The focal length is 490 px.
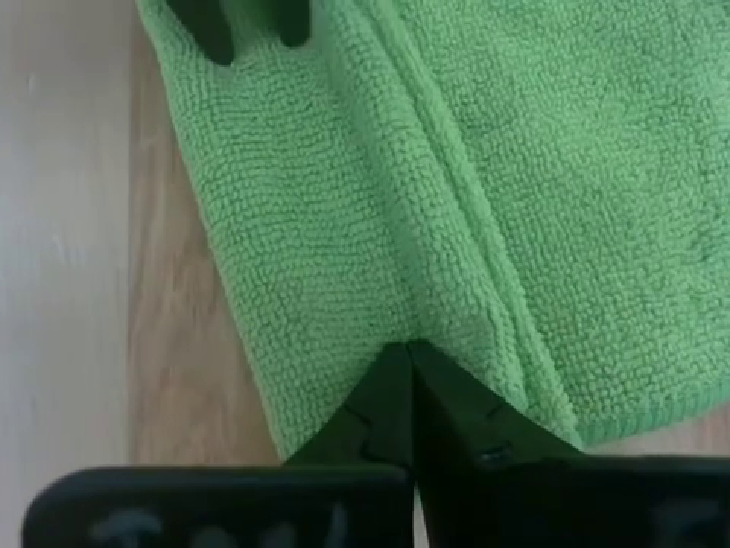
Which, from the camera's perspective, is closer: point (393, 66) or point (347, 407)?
point (347, 407)

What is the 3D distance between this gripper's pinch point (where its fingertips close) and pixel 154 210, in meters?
0.065

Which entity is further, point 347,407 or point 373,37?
point 373,37

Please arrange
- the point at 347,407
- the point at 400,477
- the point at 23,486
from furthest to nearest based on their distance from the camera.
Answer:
1. the point at 23,486
2. the point at 347,407
3. the point at 400,477

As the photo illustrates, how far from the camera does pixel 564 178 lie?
11.4 centimetres

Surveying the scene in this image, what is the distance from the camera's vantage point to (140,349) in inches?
4.20

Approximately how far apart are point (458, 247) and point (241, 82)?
0.061 metres

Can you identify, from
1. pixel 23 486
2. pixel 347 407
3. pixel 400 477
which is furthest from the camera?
pixel 23 486

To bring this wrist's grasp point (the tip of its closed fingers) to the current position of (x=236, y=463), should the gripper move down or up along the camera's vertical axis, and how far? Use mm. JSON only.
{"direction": "down", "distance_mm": 22}

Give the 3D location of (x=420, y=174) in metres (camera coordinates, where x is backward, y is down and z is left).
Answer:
(-0.106, -0.021, -0.012)

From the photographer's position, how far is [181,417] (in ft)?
0.347

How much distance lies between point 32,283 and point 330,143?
73 mm

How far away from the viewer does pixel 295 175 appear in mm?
109

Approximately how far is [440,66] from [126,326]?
0.092m

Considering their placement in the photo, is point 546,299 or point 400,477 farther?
point 546,299

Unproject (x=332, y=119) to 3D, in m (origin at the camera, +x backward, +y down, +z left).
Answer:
(-0.112, -0.035, 0.007)

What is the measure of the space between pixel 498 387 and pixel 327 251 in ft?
0.148

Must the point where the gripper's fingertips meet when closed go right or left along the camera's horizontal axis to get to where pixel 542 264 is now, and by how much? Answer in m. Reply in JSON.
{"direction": "right", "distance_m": 0.031}

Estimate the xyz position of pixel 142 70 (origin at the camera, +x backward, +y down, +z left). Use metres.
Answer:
(-0.114, -0.048, 0.052)

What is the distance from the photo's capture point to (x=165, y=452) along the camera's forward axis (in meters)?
0.105

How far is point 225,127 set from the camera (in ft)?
0.356

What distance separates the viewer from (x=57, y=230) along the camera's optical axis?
109 mm

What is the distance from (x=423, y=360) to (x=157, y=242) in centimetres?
6.4

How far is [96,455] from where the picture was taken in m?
0.103

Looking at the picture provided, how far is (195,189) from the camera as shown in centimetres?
10.7

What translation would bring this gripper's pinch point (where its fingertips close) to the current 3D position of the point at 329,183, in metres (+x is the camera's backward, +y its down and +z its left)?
(0.000, -0.039, 0.016)
